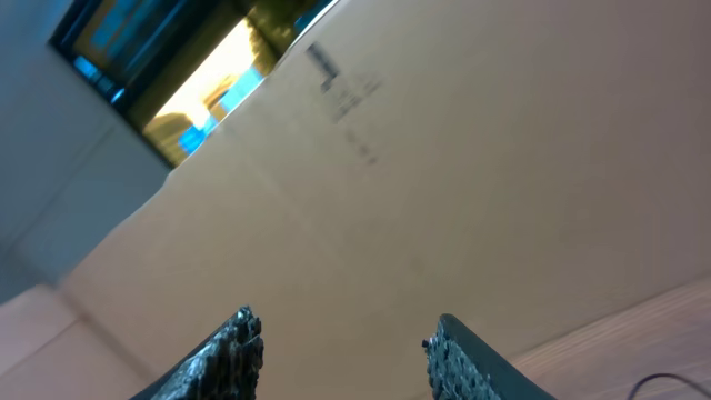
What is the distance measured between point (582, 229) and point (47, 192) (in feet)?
12.986

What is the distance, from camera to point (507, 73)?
0.571 metres

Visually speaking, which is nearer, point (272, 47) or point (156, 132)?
point (272, 47)

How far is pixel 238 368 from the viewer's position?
0.243 ft

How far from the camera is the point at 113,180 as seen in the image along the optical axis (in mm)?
3029

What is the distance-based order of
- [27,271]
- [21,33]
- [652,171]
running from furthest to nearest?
[27,271], [21,33], [652,171]

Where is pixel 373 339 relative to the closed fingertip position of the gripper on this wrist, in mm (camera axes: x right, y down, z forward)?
(48, 283, 716)

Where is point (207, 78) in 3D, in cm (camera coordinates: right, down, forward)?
(-113.0, -93.4, 279.0)

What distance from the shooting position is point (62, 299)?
102.7 cm

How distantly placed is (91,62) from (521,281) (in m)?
3.443

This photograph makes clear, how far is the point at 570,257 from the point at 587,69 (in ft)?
1.080

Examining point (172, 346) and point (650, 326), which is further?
point (172, 346)

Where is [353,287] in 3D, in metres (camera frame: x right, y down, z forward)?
(0.003, 0.190, 0.775)

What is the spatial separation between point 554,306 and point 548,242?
141 millimetres

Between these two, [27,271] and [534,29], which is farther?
[27,271]

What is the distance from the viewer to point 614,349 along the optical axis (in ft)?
2.076

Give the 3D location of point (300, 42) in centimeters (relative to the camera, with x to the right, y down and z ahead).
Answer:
(-8.8, -26.3, 60.7)

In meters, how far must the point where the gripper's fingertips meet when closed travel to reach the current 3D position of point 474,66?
0.574

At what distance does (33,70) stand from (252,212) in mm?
3184

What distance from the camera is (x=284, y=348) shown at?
87.3 cm

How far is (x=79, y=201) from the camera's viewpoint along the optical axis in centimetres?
312.2

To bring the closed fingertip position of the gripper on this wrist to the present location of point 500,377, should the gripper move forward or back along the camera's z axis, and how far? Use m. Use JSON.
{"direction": "back", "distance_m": 0.033}

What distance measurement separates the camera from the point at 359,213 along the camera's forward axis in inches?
28.00

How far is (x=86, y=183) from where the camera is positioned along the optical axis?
10.043ft

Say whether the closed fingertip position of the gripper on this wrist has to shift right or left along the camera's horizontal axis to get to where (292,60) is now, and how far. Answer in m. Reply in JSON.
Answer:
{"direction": "left", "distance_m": 0.103}

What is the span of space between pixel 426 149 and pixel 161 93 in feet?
9.477

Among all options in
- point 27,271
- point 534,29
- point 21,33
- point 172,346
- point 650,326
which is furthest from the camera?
point 27,271
